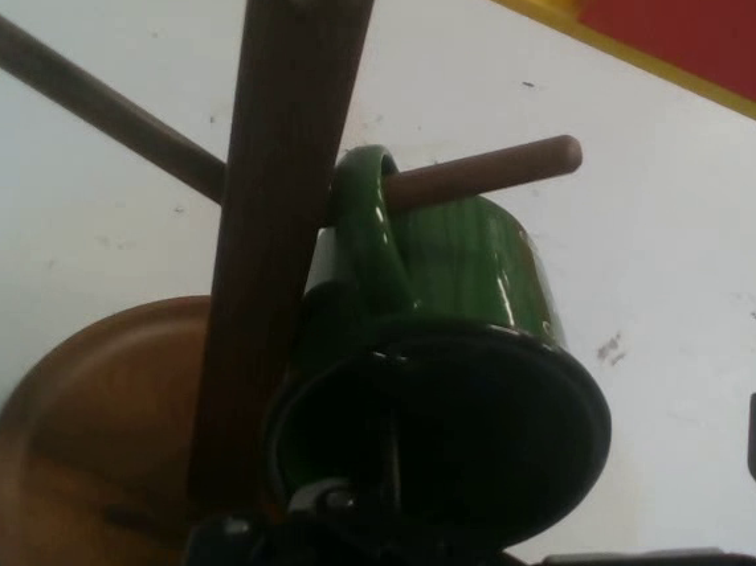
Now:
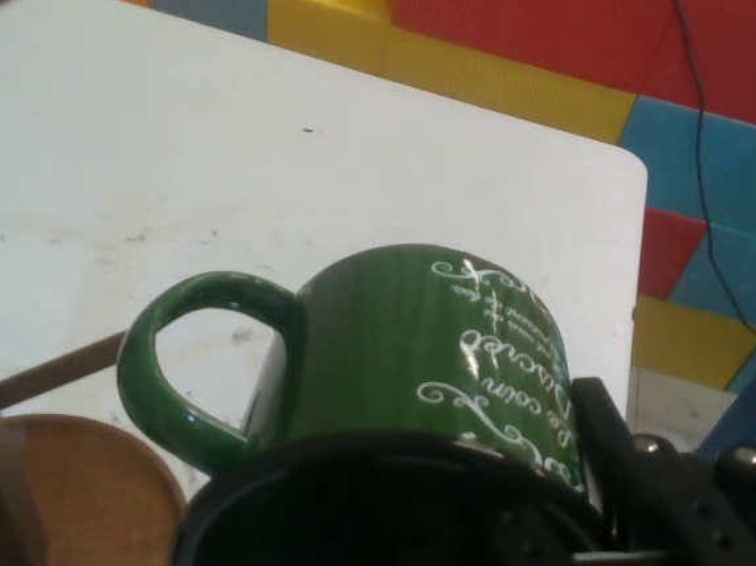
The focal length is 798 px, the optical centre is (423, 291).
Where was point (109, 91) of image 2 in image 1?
hidden
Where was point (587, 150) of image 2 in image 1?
out of view
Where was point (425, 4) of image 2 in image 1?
[622, 3]
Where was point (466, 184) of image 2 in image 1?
[699, 169]
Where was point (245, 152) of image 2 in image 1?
[463, 91]
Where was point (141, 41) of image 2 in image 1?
out of view
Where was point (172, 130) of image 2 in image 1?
[387, 55]
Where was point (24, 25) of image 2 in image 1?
out of view
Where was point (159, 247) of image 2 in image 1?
hidden
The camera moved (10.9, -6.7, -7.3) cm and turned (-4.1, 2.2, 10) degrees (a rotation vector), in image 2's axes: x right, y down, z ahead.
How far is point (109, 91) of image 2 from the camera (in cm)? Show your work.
Same point in image 1: hidden, so can't triangulate
Estimated depth ≈ 60.2 cm
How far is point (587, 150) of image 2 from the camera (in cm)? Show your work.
Same point in image 1: out of view, so can't triangulate
Estimated depth ≈ 66.1 cm
